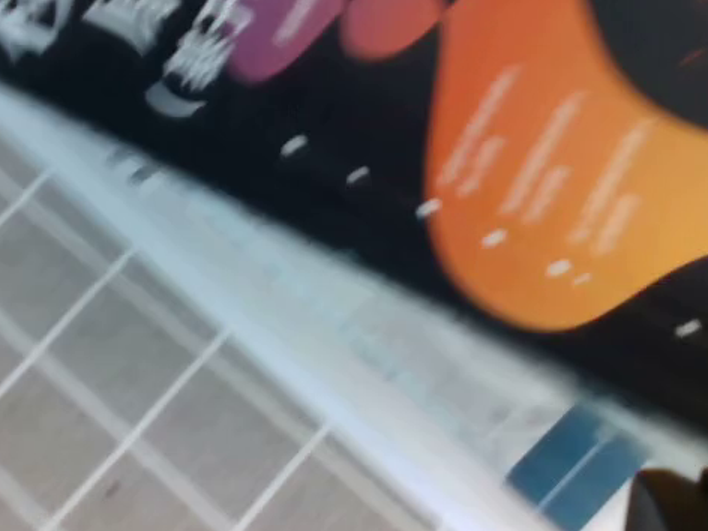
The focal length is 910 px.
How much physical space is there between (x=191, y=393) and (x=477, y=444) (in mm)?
107

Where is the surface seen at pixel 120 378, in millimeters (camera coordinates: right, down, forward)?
(-78, 38, 301)

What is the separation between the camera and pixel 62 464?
0.967ft

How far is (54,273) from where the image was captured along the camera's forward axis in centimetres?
31.5

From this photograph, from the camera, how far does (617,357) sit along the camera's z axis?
0.198m

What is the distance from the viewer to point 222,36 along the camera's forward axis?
237mm

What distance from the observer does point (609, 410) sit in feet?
0.693

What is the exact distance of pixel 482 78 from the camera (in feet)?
0.727

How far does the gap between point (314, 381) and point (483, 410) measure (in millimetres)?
47

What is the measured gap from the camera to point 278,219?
22.3 cm

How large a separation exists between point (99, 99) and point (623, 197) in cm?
13.4

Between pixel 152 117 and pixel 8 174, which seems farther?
pixel 8 174

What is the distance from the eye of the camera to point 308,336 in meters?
0.251

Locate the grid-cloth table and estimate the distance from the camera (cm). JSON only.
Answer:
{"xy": [33, 393], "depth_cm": 30.3}

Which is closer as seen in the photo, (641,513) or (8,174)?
(641,513)

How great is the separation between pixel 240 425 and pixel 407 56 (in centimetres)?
13.1

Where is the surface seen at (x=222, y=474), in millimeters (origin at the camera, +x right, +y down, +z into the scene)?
(-42, 67, 286)

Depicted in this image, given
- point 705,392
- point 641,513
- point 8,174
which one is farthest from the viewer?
point 8,174
